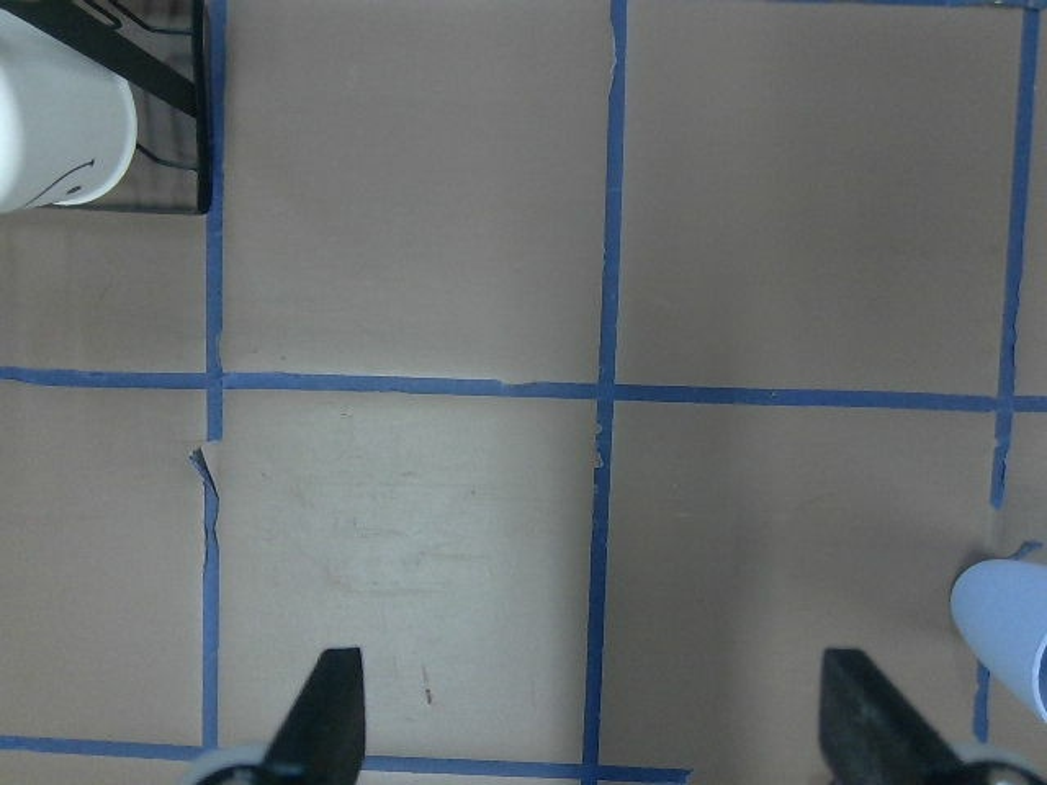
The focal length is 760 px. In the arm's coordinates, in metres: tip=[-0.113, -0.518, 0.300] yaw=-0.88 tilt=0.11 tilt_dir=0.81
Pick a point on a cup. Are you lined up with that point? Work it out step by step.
Cup: pixel (67, 110)
Going straight down, the gripper lands at: (559, 485)
Offset right in the image ≈ -0.218 m
Offset up in the image ≈ 0.189 m
Image right, in the arm's axes = (cos(yaw), sin(yaw)) = (cos(-0.88), sin(-0.88)) = (0.637, -0.771)
Image up, in the arm's axes = (-sin(yaw), cos(yaw)) = (0.771, 0.637)
Move = offset right · image right + offset up · image up = -0.218 · (0.637, -0.771) + 0.189 · (0.771, 0.637) = (0.007, 0.288) m
New position = tip + move = (-0.113, -0.518) + (0.007, 0.288) = (-0.106, -0.230) m
Distance to move = √(0.007² + 0.288²) = 0.288 m
Lined up (within 0.02 m)? 0.288 ≥ 0.02, so no
